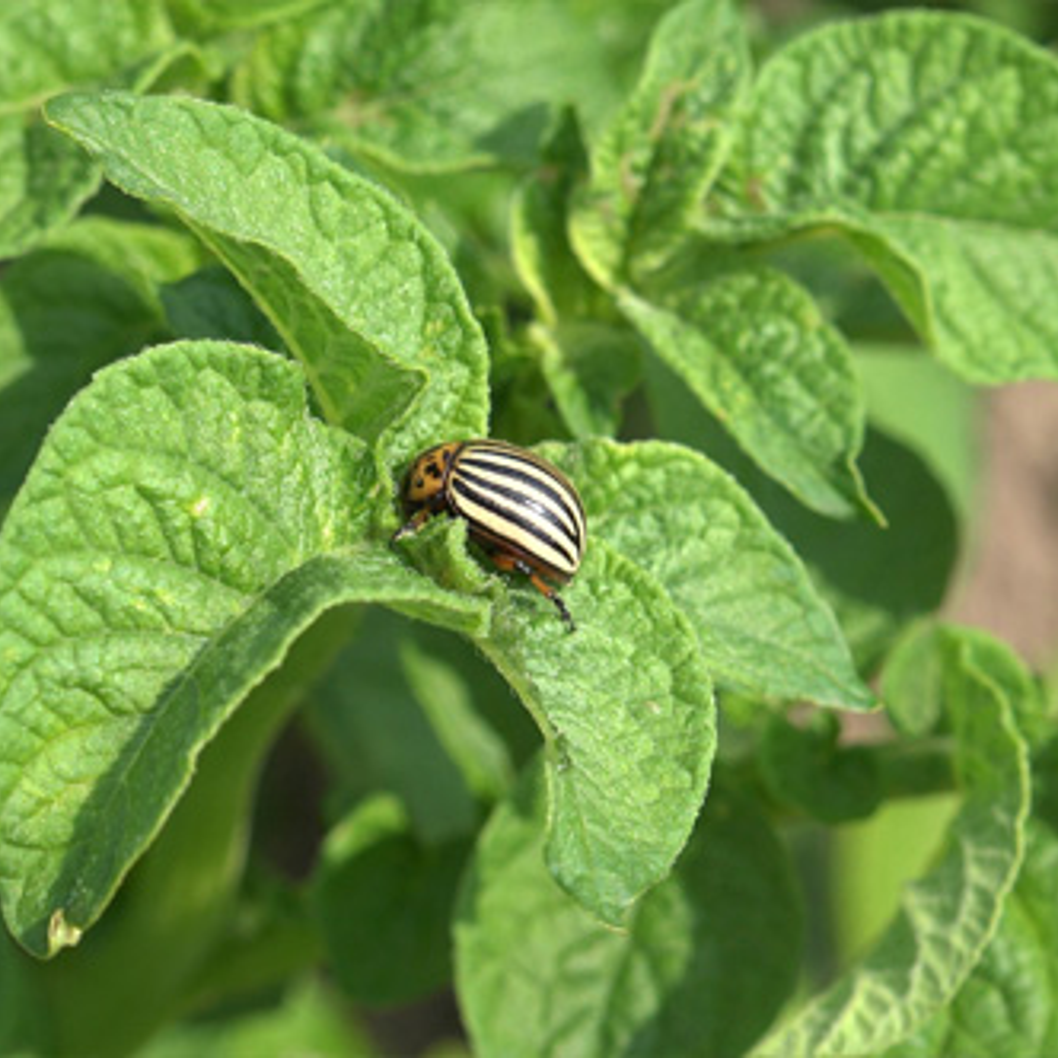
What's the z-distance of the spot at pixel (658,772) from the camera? around 6.6 inches
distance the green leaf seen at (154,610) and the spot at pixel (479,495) around 0.8 inches
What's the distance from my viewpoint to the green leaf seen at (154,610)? around 6.5 inches
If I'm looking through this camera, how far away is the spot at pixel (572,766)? around 6.5 inches
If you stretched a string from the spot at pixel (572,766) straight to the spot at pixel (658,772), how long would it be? around 0.2 inches
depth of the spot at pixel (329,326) around 6.8 inches
